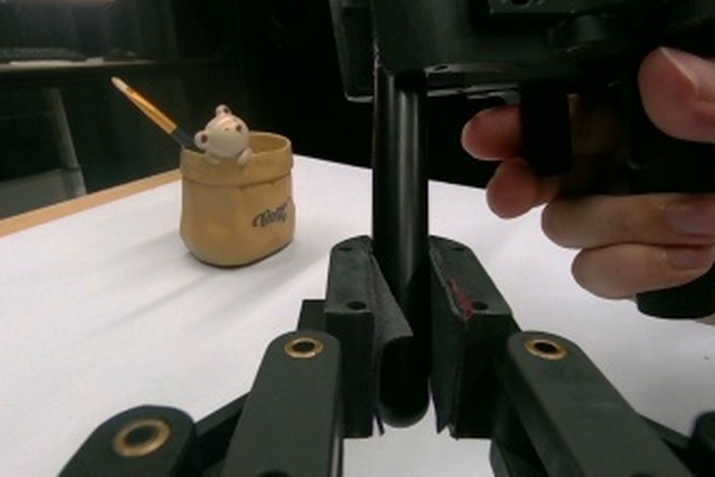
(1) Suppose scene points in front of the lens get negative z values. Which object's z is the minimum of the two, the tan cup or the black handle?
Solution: The tan cup
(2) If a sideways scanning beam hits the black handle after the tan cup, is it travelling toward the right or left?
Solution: Right
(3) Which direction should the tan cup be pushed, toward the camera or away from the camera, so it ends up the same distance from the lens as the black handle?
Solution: Toward the camera
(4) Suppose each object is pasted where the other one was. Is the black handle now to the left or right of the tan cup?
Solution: Left
